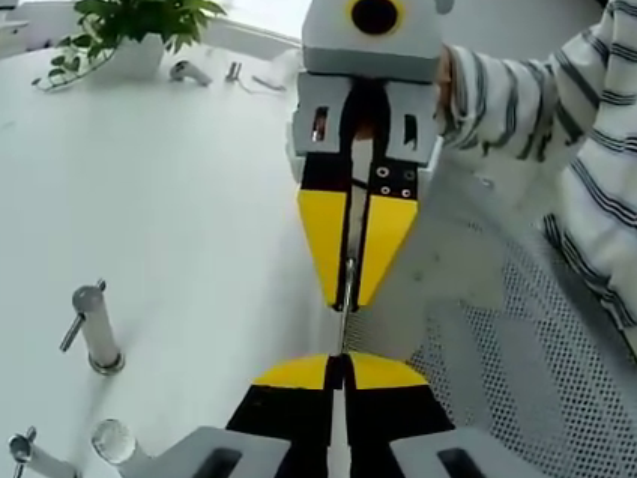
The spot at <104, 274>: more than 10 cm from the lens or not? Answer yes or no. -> Yes
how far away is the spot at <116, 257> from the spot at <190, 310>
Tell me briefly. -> ~8.6 cm
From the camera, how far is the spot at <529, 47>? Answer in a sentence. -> Its depth is about 182.1 cm.
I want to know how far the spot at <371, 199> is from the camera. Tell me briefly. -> 13.3 cm or so.
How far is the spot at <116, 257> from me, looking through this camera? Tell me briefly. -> 24.1 cm, roughly.
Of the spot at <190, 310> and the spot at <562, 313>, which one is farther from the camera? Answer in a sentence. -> The spot at <190, 310> sits farther back.
